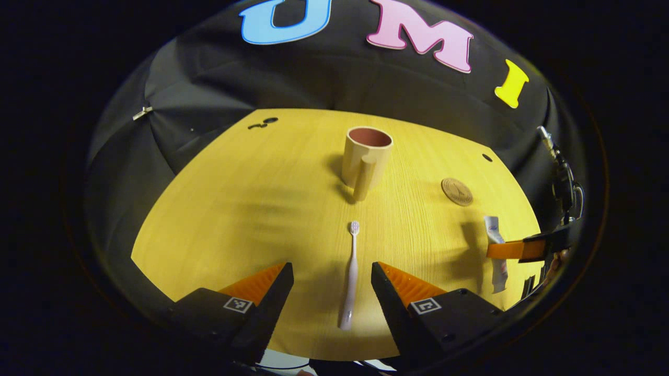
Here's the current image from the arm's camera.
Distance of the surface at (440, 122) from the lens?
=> 47.8 cm
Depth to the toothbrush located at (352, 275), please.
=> 18.8 cm
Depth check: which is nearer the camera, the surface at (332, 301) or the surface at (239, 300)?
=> the surface at (239, 300)
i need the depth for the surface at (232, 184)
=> 29.3 cm
